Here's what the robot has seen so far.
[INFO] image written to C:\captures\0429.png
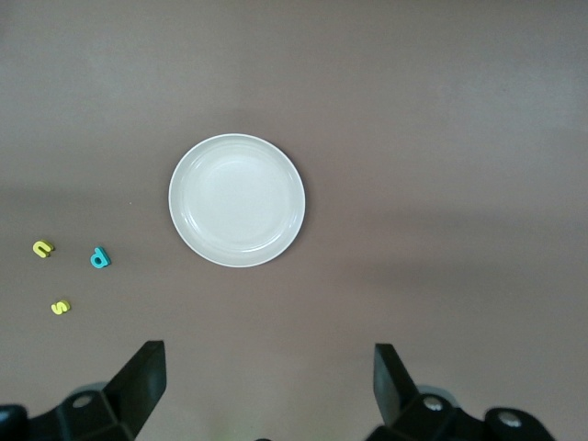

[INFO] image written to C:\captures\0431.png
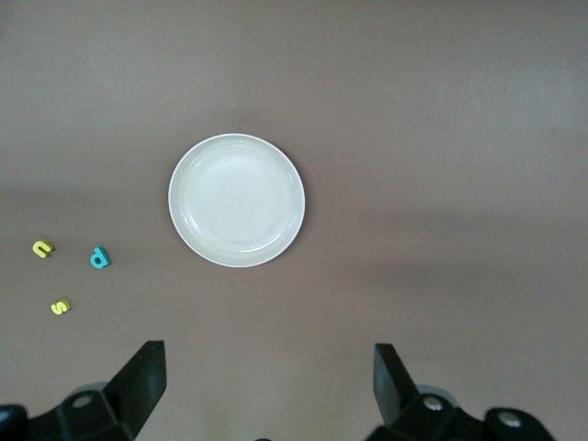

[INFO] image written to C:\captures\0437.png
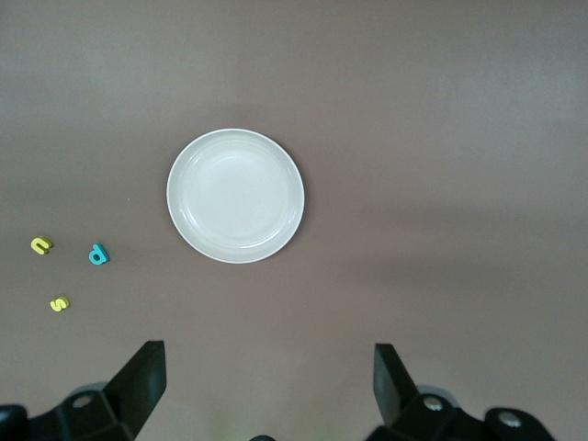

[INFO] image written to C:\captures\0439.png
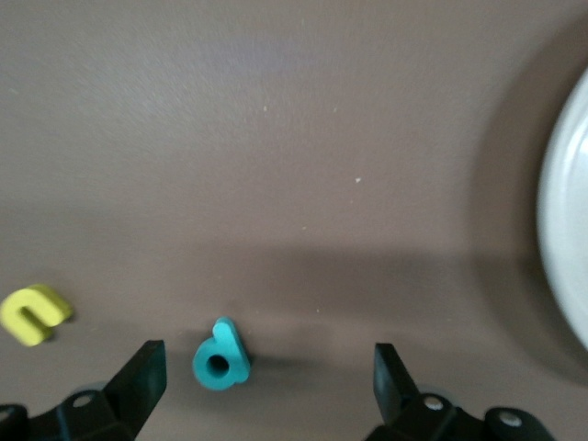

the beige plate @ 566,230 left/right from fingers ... right: 12.6 centimeters
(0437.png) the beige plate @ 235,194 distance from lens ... 53.5 centimeters
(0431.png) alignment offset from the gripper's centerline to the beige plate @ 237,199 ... left: 7.5 centimeters / up: 4.9 centimeters
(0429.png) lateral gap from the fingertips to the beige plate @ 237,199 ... left: 7.5 centimeters
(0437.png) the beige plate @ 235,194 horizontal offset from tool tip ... left: 7.7 centimeters
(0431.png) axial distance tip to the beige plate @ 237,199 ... 38.5 centimeters
